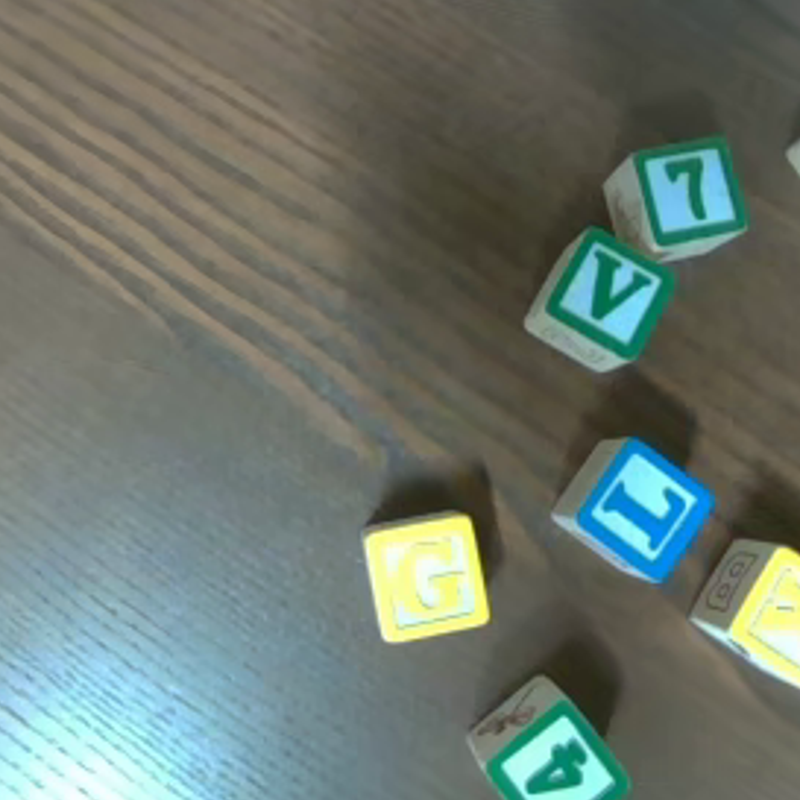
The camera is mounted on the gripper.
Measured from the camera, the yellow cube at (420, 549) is 26.3 cm away.
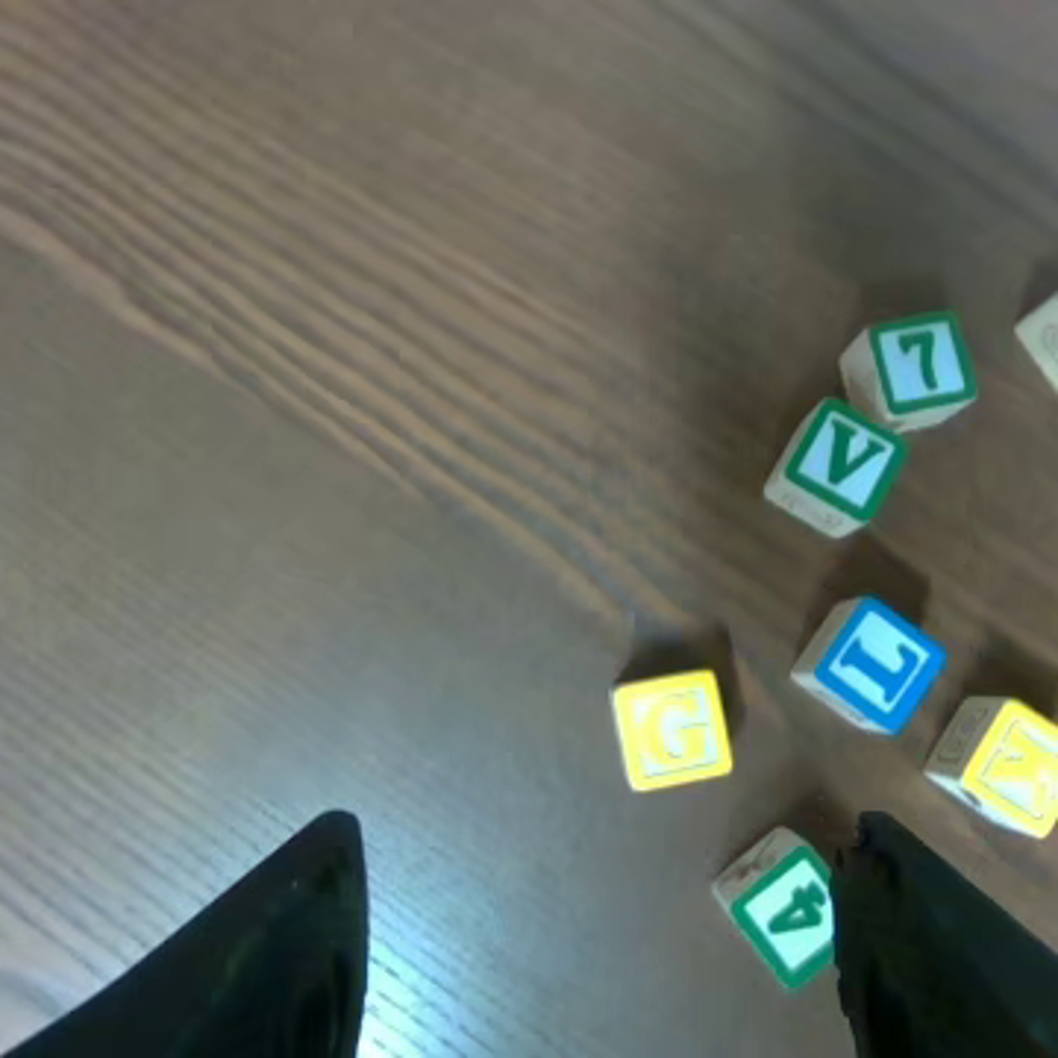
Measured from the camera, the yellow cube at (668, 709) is 27.6 cm away.
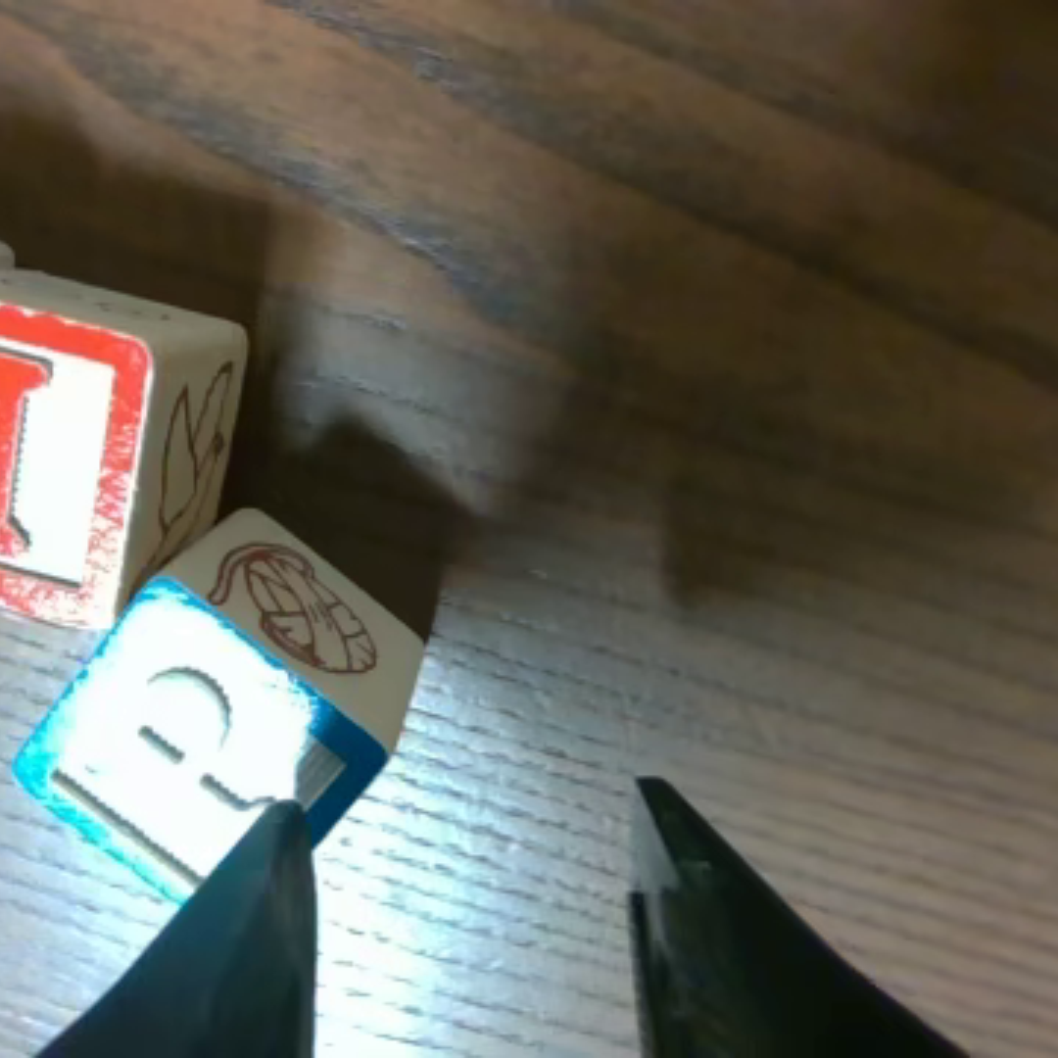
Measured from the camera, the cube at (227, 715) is 9.5 cm away.
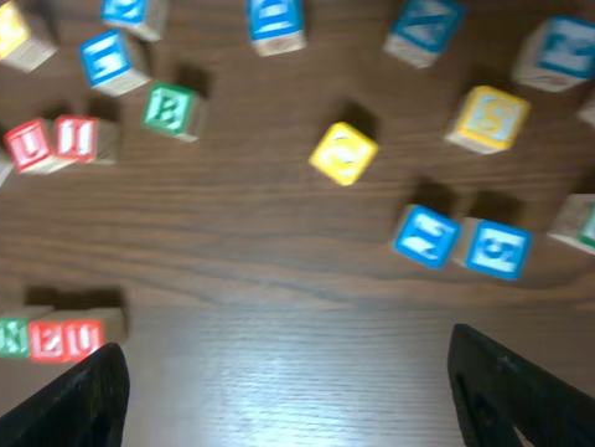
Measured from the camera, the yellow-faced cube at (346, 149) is 24.8 cm away.
